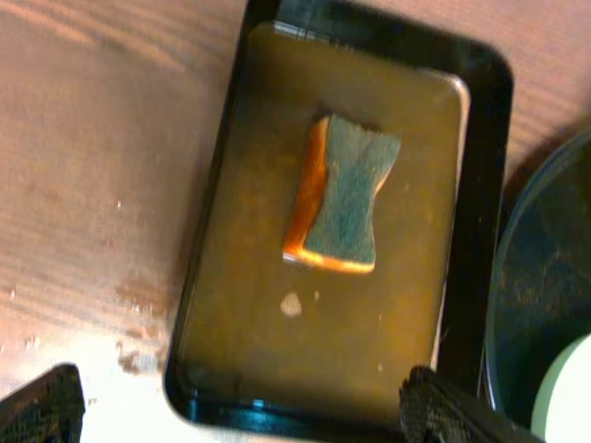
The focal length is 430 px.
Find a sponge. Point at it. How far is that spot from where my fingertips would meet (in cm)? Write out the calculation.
Where the fingertips would meet: at (238, 387), depth ≈ 9.5 cm
Sponge: at (351, 152), depth ≈ 26.8 cm
Ahead = object depth − fingertip depth = 26.8 − 9.5 = 17.3 cm
Right of the fingertips ≈ 7.0 cm
Down from the fingertips ≈ -8.7 cm
Straight-line distance = √(ahead² + right² + down²) = √(17.3² + 7.0² + (-8.7)²) = 20.6 cm
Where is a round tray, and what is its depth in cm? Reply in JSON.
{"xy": [564, 290], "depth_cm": 31.6}
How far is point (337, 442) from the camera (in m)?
0.254
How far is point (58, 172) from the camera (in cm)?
26.6
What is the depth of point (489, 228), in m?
0.290
